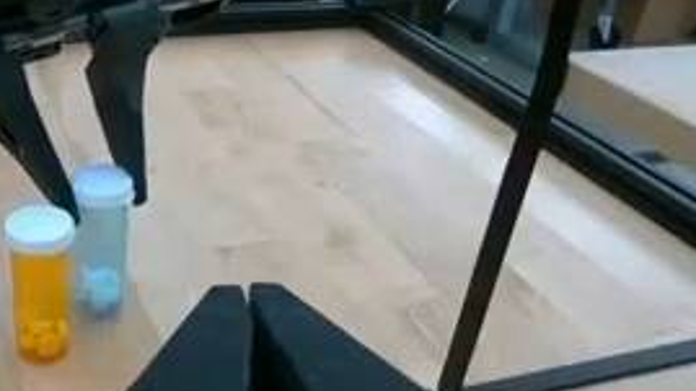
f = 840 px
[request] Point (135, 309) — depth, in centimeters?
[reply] 36.6 cm
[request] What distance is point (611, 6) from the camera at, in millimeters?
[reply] 3652 mm
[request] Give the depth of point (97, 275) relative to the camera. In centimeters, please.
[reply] 34.7 cm
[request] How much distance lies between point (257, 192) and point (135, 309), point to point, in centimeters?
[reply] 13.0 cm
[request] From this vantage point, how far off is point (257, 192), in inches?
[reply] 18.8 in
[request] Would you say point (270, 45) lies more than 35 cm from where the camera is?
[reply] Yes
